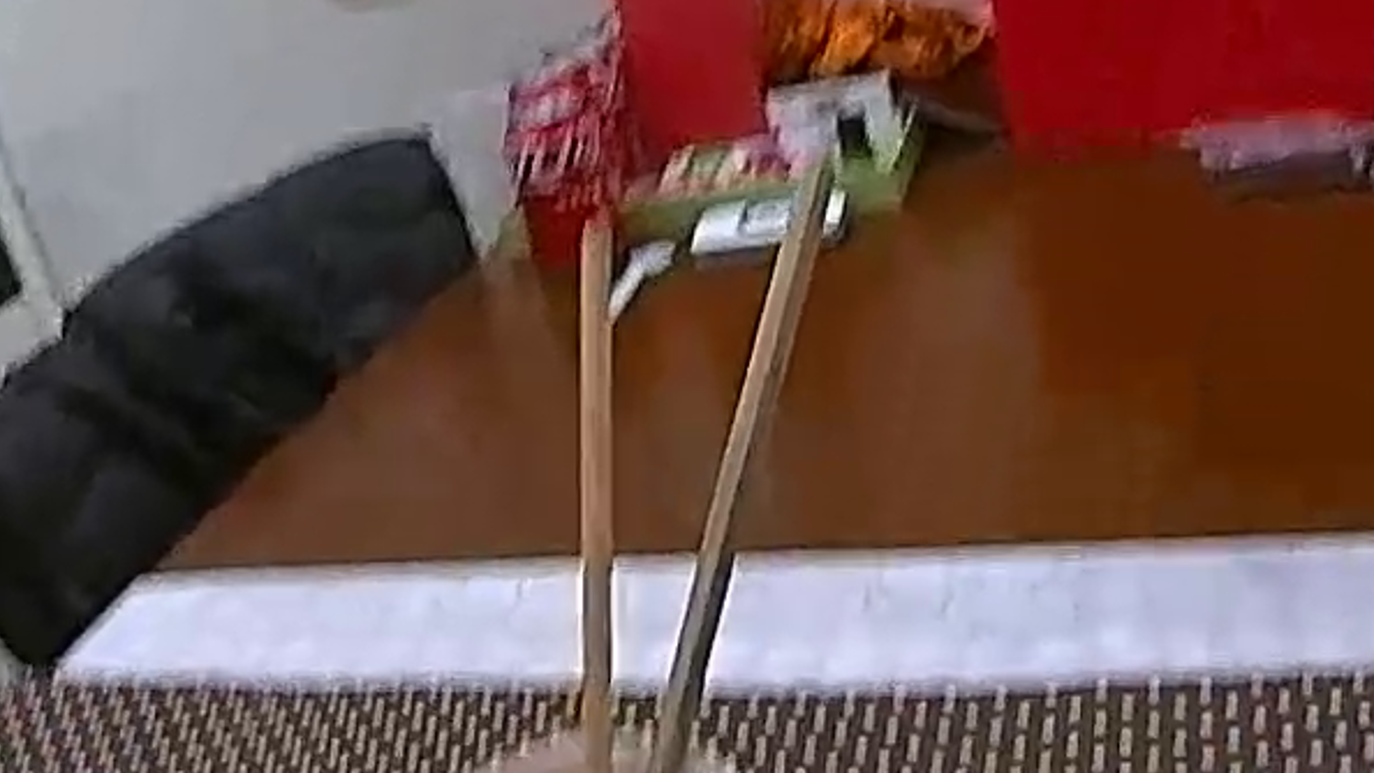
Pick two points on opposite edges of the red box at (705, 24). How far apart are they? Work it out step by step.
True span ≈ 11.1 cm
Edge pixels: (622, 39), (768, 14)
Apparent span = √((768 − 622)² + (39 − 14)²) = 148 px
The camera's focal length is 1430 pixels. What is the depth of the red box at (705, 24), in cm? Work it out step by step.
Distance = focal length × true span ÷ apparent span = 1430 × 11.1 ÷ 148 = 107.2 cm
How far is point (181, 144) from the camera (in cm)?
135.9
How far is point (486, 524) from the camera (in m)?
0.65
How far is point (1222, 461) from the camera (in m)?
0.55
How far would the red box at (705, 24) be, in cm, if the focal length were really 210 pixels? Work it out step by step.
Distance = focal length × true span ÷ apparent span = 210 × 11.1 ÷ 148 = 15.8 cm
